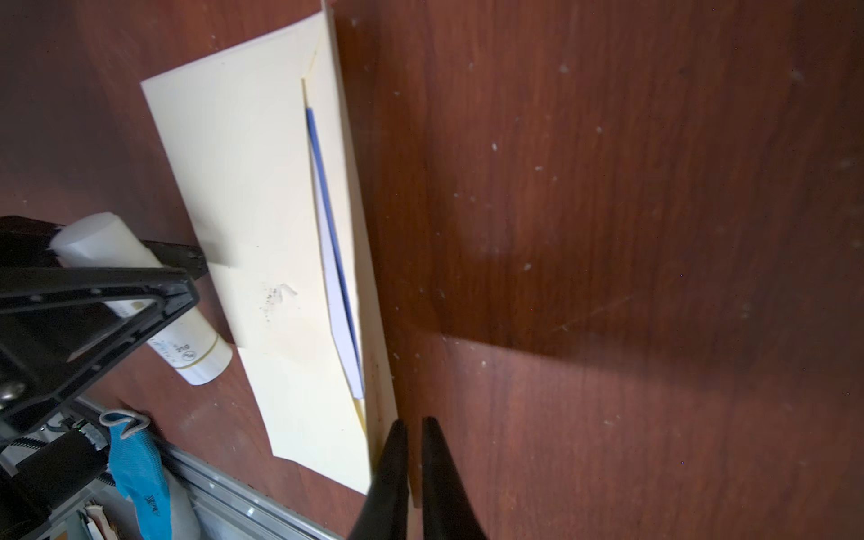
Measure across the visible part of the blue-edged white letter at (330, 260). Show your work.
Real span ~ 12.4 cm
Edges: (305, 112), (355, 398)
Apparent span = sqrt((355 - 305)**2 + (398 - 112)**2) = 290 px
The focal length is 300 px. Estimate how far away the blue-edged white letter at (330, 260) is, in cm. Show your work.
Distance = focal length * real span / apparent span = 300 * 12.4 / 290 = 12.8 cm
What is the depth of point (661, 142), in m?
0.07
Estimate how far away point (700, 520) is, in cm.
10.4
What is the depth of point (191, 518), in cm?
33.3
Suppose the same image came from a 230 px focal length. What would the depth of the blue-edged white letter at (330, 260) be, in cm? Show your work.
Distance = focal length * real span / apparent span = 230 * 12.4 / 290 = 9.8 cm
